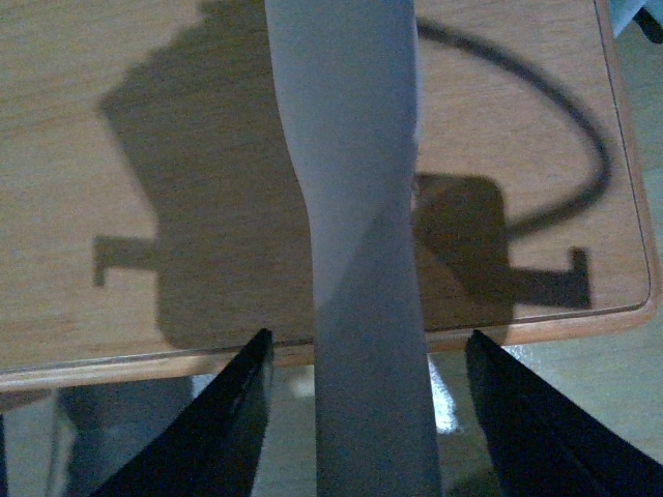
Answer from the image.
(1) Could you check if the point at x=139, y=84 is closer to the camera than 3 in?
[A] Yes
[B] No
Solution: B
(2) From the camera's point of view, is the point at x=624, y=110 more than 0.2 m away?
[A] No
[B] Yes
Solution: A
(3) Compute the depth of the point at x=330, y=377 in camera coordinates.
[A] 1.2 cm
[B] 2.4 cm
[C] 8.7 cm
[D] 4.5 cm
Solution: C
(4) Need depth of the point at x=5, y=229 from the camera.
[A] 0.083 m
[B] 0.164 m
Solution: B
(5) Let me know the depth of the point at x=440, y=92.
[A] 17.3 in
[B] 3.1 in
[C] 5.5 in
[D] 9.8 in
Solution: C
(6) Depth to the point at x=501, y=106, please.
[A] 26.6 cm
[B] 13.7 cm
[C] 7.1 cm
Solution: B
